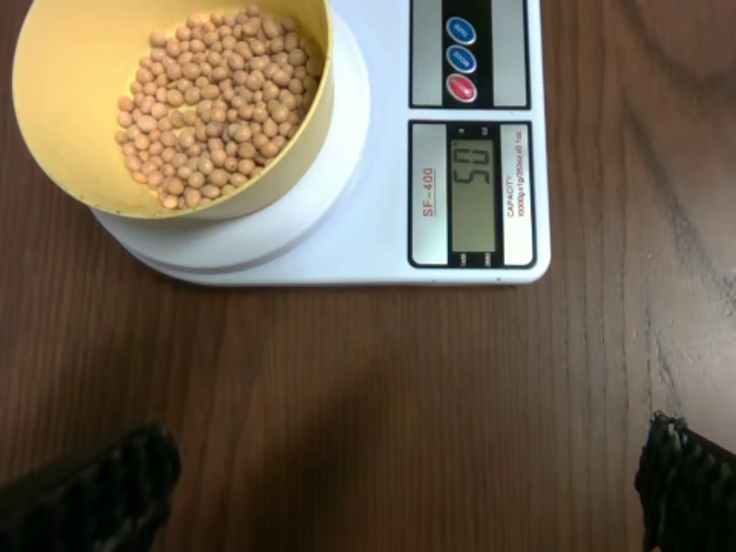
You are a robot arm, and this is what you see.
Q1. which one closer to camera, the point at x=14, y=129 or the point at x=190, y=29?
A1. point at x=190, y=29

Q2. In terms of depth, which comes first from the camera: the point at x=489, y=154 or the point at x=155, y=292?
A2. point at x=489, y=154

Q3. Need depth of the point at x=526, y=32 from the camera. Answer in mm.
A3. 229

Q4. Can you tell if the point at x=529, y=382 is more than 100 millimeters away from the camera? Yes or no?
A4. Yes

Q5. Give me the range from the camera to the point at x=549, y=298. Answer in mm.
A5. 214

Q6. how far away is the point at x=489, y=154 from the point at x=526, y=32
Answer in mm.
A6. 66

